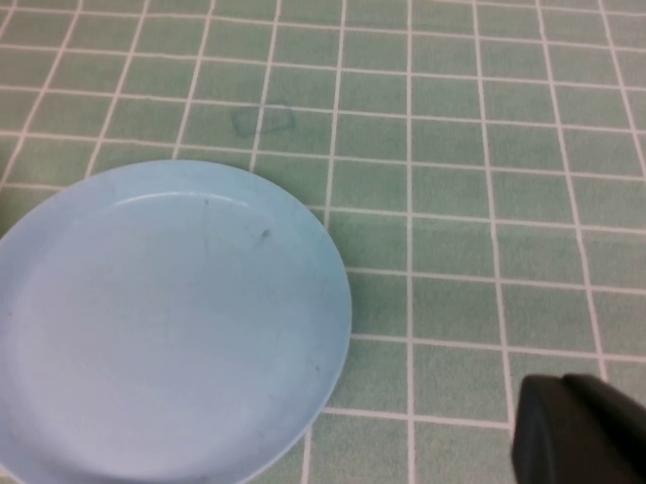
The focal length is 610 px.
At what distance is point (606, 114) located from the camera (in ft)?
1.33

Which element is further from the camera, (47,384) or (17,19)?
(17,19)

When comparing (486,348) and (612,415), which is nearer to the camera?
(612,415)

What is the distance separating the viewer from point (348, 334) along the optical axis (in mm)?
292

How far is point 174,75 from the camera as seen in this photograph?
1.356 ft

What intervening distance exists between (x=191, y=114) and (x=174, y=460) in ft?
0.72

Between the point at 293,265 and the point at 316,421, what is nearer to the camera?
the point at 316,421

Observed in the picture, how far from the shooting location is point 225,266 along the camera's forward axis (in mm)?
332

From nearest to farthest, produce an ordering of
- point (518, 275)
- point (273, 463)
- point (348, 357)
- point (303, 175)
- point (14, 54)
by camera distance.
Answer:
1. point (273, 463)
2. point (348, 357)
3. point (518, 275)
4. point (303, 175)
5. point (14, 54)

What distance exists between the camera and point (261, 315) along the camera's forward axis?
317 millimetres

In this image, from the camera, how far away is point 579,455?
0.275 feet

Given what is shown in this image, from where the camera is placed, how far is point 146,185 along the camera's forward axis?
348 mm

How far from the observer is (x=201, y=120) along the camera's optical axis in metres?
0.39

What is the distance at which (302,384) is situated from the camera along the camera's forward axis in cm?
29.5

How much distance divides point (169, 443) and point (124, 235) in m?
0.12

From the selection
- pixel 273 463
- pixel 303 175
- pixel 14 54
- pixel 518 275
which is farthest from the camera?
pixel 14 54

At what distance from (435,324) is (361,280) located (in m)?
0.04

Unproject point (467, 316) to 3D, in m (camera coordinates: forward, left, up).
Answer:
(0.322, -0.080, -0.035)

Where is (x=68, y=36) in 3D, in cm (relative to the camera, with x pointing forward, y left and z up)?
(43.0, 17.2, 15.0)

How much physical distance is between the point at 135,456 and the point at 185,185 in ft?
0.49

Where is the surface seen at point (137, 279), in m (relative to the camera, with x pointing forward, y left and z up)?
(0.327, 0.095, -0.016)

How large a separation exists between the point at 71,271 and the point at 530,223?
0.847 feet

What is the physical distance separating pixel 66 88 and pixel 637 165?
0.37 meters
